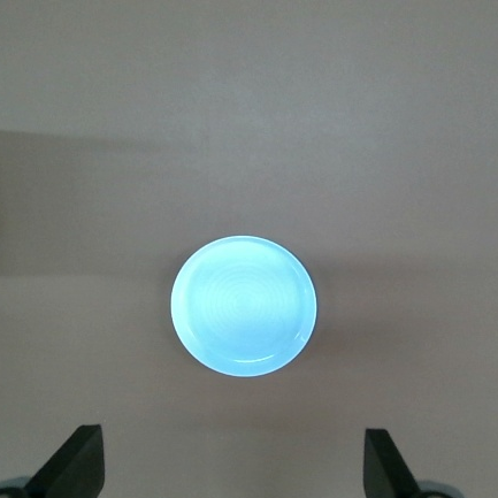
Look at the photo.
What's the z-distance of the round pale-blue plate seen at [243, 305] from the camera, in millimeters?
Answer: 583
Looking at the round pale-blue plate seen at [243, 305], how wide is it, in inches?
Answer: 7.4
